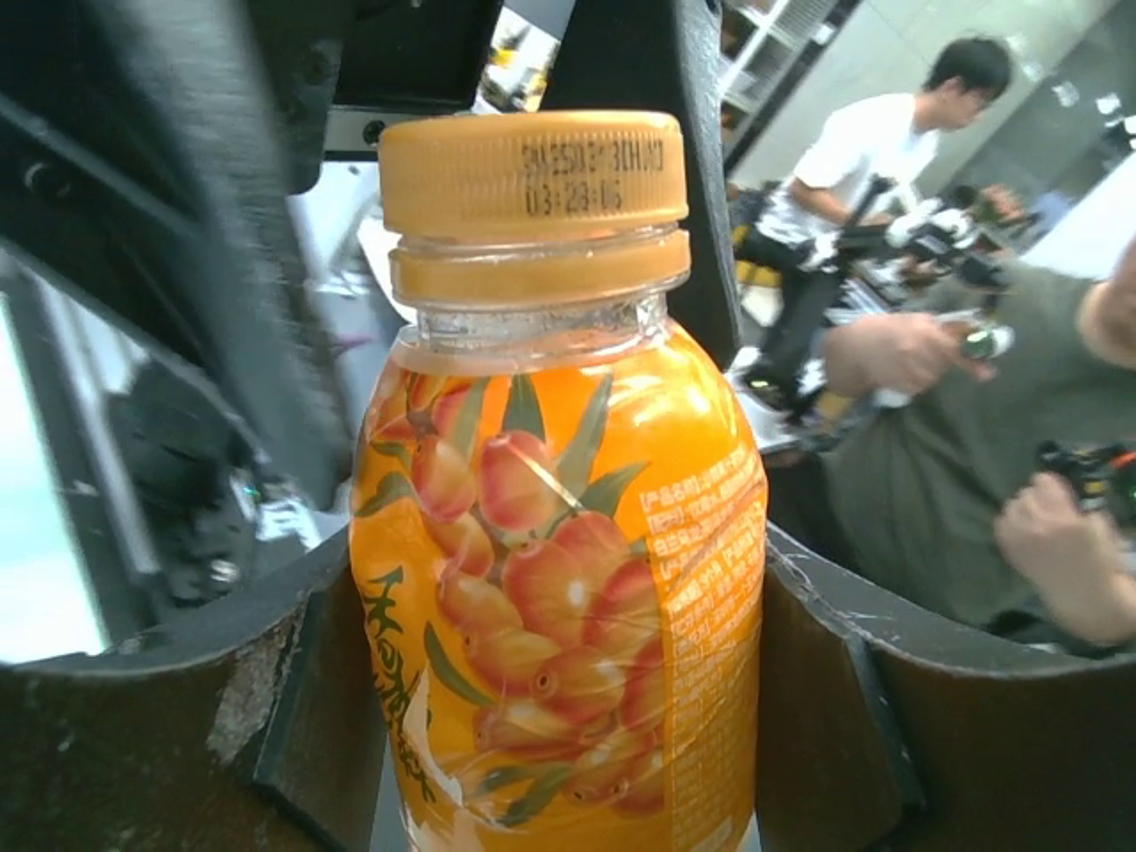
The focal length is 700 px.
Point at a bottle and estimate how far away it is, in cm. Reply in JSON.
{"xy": [558, 496], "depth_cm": 8.2}
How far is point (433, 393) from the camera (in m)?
0.088
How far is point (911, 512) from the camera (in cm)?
88.9
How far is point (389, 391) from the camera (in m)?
0.095
